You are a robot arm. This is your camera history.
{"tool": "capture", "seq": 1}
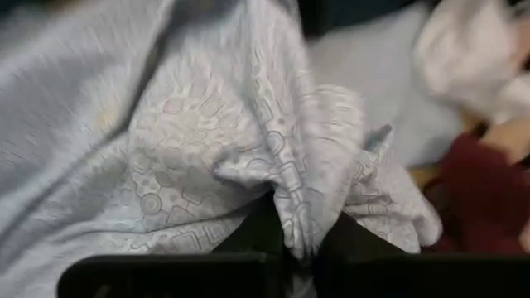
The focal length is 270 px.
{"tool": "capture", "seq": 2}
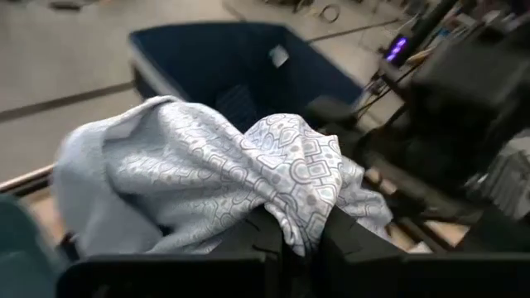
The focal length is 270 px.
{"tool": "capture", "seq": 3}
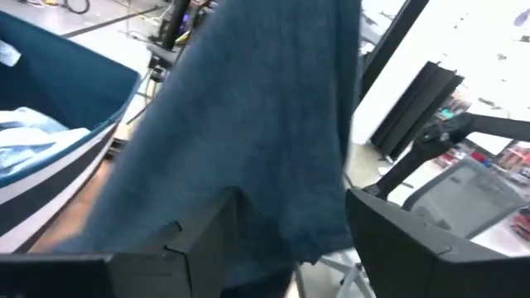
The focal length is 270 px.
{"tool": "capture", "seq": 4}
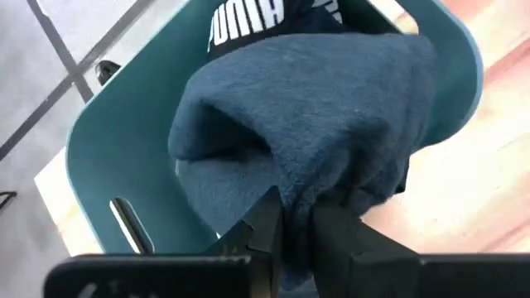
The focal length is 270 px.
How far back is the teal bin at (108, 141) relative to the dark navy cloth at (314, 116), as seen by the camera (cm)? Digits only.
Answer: 14.4
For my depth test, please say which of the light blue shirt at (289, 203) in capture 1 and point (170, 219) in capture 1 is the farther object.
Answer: point (170, 219) in capture 1
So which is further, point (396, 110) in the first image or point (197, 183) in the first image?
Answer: point (396, 110) in the first image
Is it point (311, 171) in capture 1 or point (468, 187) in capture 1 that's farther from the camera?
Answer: point (468, 187) in capture 1
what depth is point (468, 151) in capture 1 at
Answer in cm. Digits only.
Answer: 21.7
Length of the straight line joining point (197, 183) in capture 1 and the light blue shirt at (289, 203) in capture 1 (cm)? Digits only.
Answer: 3.8
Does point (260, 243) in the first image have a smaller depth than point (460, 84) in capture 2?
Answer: yes
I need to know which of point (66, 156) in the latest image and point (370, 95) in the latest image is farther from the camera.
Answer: point (66, 156) in the latest image
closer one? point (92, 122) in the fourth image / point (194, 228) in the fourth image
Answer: point (92, 122) in the fourth image
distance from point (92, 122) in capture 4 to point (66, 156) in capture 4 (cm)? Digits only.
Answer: 3.3
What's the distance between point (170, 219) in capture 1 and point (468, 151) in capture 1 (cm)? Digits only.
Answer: 23.3
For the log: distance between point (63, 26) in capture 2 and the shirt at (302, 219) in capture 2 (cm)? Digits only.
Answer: 281.8
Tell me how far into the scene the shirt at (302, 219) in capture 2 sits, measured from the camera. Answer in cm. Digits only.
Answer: 7.4
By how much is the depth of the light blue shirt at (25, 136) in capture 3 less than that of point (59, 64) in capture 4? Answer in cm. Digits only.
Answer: 120.8
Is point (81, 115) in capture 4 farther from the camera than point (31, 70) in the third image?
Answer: no
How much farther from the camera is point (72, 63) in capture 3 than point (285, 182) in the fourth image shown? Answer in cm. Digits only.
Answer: 41.6
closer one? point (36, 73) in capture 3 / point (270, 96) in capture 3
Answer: point (270, 96) in capture 3
